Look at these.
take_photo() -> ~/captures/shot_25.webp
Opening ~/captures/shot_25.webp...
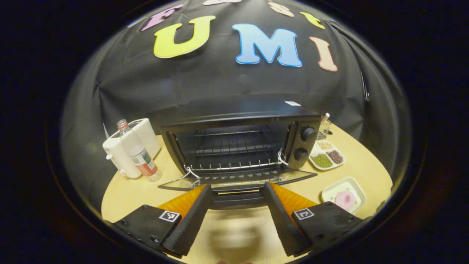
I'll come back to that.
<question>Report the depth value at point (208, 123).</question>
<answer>about 20.3 centimetres</answer>
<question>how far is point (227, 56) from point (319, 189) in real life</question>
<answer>about 66.6 centimetres</answer>
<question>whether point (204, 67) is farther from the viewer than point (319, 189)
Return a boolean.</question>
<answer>true</answer>
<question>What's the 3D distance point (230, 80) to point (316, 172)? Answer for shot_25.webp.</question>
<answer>about 54.2 centimetres</answer>
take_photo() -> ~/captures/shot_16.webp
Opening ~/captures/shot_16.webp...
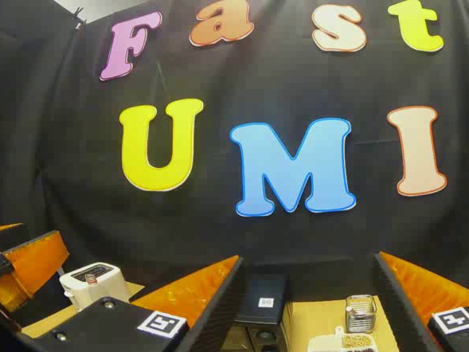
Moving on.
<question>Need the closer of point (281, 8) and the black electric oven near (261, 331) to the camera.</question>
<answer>the black electric oven near (261, 331)</answer>
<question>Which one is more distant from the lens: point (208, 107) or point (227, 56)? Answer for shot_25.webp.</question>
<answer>point (227, 56)</answer>
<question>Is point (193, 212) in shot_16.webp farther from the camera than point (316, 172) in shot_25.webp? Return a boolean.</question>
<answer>true</answer>
